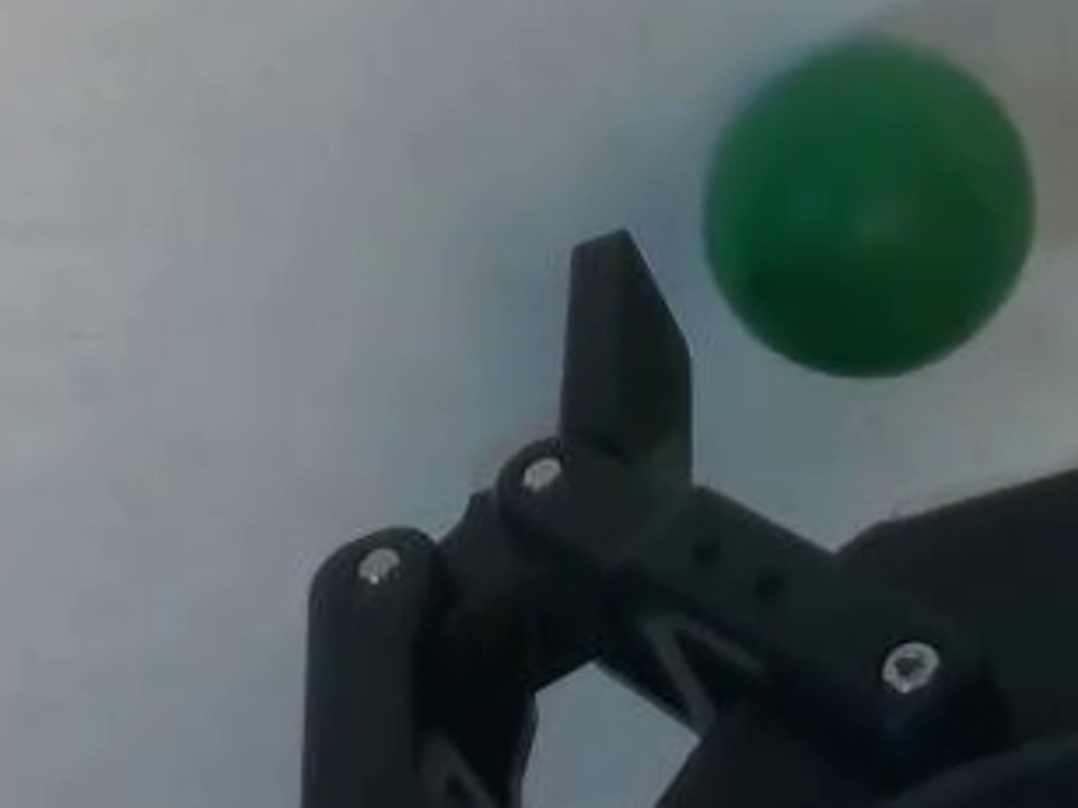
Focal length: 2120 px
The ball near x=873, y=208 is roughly 42 mm across.
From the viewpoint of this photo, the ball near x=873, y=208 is 260 mm away.
